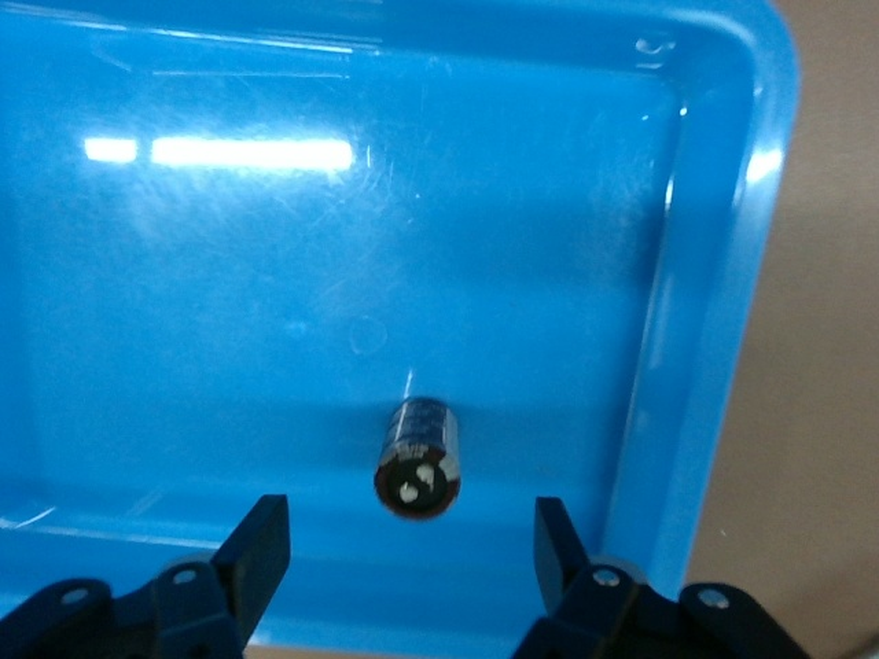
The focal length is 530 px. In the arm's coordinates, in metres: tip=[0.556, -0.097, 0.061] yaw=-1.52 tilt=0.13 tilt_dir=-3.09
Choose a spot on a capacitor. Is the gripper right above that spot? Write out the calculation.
Capacitor: at (419, 475)
Where the gripper would land: (414, 499)
Gap right in the image ≈ 0.002 m
Gap up in the image ≈ 0.009 m
Image right, in the arm's axes = (cos(yaw), sin(yaw)) = (cos(-1.52), sin(-1.52)) = (0.051, -0.999)
Image up, in the arm's axes = (-sin(yaw), cos(yaw)) = (0.999, 0.051)
Move = gap right · image right + gap up · image up = 0.002 · (0.051, -0.999) + 0.009 · (0.999, 0.051) = (0.009, -0.002) m
Goal = tip + move = (0.556, -0.097) + (0.009, -0.002) = (0.565, -0.099) m
Length of the move = √(0.009² + (-0.002)²) = 0.009 m
Lined up (within 0.02 m)? 0.009 < 0.02, so yes
